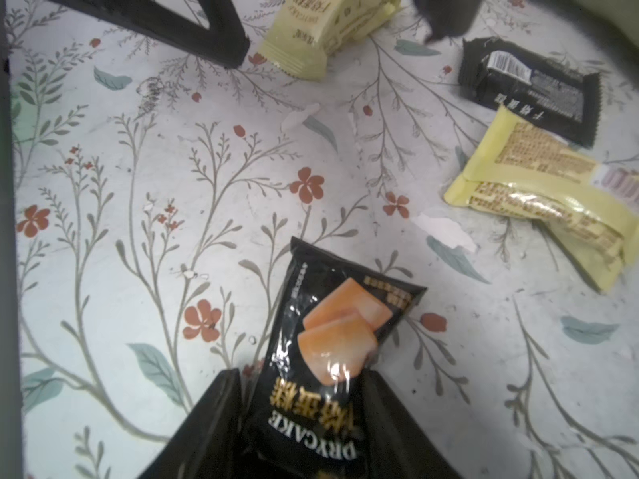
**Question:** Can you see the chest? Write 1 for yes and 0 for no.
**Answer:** 0

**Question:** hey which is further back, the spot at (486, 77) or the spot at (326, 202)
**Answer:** spot at (486, 77)

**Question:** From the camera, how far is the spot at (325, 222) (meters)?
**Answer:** 0.132

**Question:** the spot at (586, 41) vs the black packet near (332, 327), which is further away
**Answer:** spot at (586, 41)

